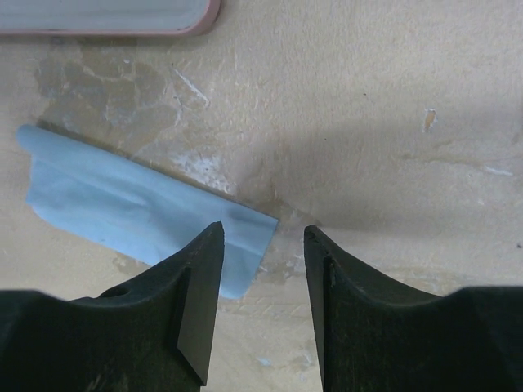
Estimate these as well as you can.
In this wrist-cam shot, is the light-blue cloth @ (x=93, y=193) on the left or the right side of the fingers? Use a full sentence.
Relative to the end effector, the light-blue cloth @ (x=93, y=193) falls on the left.
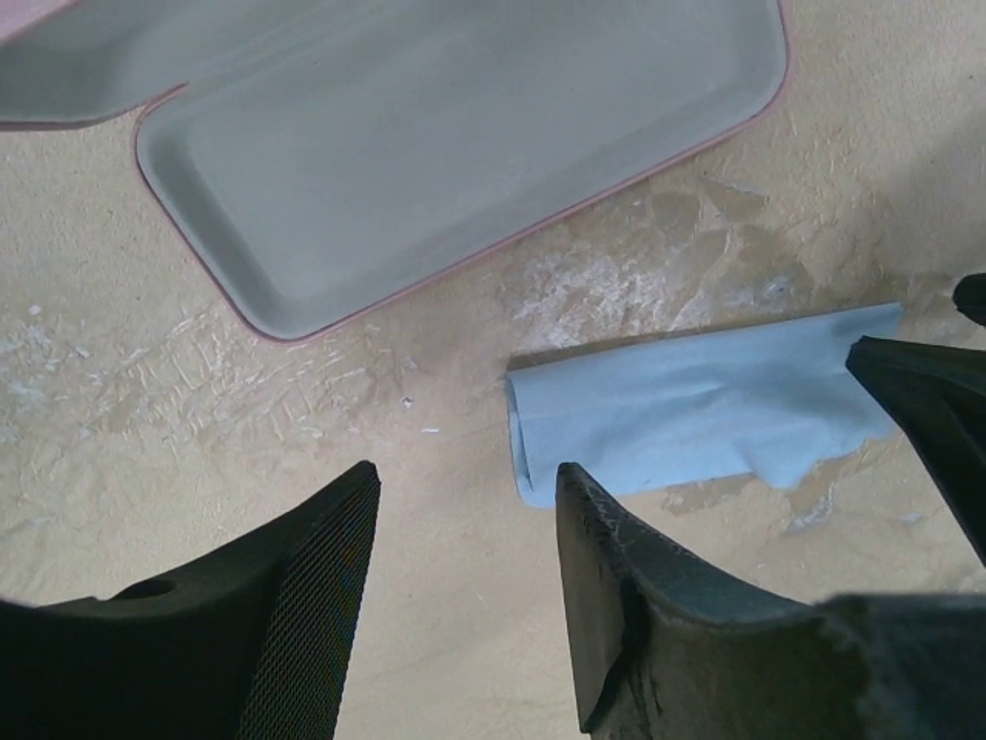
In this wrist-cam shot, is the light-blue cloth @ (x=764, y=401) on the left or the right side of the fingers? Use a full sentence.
Relative to the end effector, the light-blue cloth @ (x=764, y=401) falls on the right.
